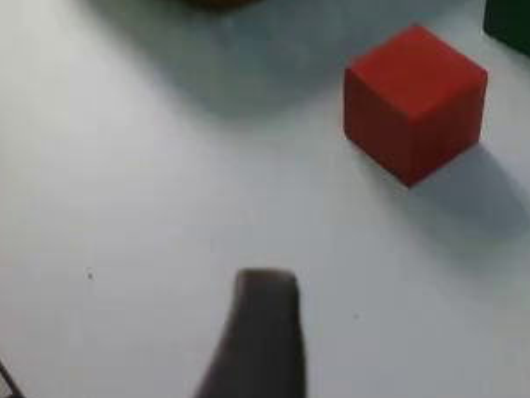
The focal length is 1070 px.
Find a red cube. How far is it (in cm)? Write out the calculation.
Location: (412, 92)
Edge pixels: (360, 59), (468, 146)
Apparent size = √((468 − 360)² + (146 − 59)²) = 139 px
Actual size ≈ 7.1 cm
Distance from the camera = focal length × actual size / apparent size = 1070 × 7.1 / 139 = 54.7 cm
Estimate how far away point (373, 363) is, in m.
0.463
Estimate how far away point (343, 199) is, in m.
0.531
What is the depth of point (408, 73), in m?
0.523
